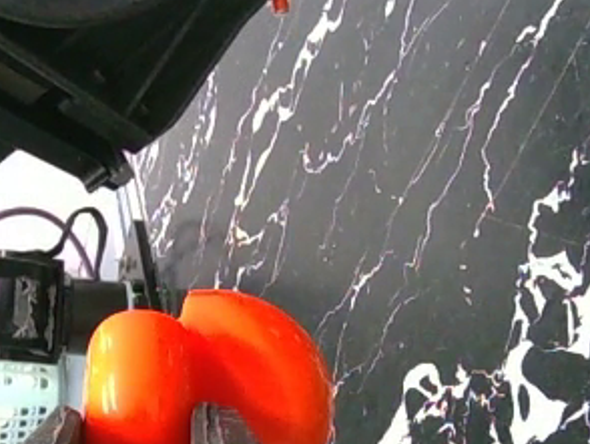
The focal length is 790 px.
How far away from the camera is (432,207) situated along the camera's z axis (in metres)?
0.277

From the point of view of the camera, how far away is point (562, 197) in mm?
223

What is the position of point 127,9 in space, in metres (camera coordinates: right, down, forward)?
(-0.049, -0.061, 0.232)

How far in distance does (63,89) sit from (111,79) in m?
0.022

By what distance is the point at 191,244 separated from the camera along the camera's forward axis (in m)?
0.530

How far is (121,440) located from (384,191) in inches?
7.70

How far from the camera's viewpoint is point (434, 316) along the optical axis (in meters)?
0.267

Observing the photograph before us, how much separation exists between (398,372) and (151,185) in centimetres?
41.3

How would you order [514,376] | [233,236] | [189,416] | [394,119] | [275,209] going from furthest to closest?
[233,236]
[275,209]
[394,119]
[514,376]
[189,416]

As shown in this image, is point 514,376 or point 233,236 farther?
point 233,236

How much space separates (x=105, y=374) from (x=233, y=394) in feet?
0.081

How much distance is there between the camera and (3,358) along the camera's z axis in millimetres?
555

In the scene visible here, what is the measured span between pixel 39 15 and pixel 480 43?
0.138 meters

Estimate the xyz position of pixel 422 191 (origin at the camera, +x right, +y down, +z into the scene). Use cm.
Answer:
(4.3, -1.0, 28.5)

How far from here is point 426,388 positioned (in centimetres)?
26.4

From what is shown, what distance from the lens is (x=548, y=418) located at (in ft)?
0.699

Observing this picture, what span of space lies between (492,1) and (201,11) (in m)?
0.091

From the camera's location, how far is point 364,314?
0.308m

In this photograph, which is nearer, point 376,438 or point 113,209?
point 376,438

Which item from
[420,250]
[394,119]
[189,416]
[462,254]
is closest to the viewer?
[189,416]

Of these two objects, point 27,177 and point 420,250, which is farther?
point 27,177

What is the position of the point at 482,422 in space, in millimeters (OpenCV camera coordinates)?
(55, 59, 236)

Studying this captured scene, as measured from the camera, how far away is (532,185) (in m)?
0.235
